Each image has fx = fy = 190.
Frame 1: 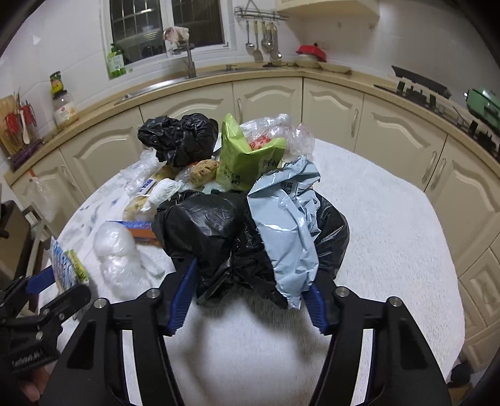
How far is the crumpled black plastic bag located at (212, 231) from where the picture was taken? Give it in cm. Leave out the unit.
10.6
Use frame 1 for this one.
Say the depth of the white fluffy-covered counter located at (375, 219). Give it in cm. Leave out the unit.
18.3
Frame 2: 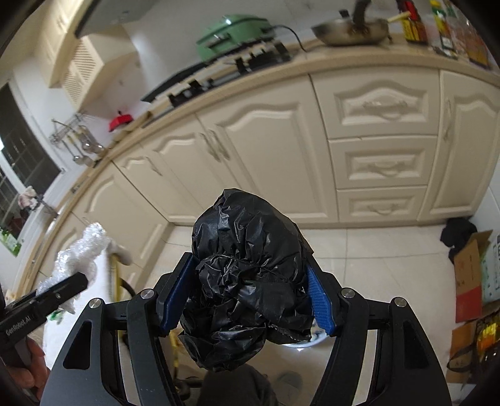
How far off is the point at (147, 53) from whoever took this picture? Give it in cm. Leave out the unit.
88.8
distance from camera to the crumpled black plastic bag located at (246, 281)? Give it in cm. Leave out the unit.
9.8
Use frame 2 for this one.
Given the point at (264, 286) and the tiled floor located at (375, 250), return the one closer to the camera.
point at (264, 286)
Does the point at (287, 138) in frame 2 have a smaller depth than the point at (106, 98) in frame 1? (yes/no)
Yes.
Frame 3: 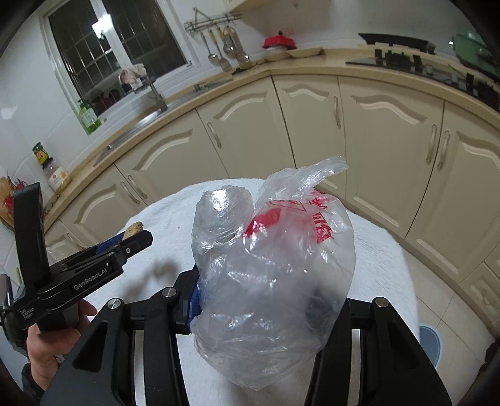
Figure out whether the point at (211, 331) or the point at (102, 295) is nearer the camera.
point at (211, 331)
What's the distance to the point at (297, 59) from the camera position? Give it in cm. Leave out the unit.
86.6
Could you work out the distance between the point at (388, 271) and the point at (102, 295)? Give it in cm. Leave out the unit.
40.9
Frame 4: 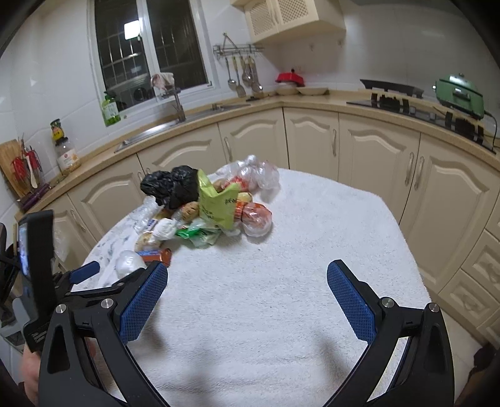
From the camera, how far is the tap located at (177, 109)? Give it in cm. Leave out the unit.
113.4
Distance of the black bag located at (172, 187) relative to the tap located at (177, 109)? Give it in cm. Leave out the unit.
109.7
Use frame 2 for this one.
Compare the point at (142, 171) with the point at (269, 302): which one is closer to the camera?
point at (269, 302)
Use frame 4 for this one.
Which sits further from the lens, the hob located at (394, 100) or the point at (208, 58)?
point at (208, 58)
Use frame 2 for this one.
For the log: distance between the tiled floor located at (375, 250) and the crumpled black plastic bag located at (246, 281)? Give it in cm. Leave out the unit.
89.7
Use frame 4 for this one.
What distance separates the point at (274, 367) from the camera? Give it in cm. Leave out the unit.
12.3
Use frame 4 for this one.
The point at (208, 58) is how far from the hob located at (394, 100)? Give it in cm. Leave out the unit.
133.3
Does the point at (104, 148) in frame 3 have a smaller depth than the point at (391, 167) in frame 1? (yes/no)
No.
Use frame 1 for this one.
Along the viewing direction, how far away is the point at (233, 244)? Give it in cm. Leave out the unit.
11.3
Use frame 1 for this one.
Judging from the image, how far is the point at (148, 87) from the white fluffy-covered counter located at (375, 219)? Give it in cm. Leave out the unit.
136.2
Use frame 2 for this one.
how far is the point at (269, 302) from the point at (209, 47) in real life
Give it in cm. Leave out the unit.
69.3
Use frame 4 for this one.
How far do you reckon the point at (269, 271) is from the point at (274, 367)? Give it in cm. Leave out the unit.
11.2
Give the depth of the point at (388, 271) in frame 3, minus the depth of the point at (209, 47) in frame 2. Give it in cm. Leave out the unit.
-33.6
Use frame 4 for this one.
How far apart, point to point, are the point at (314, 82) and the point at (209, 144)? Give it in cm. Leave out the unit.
109.8
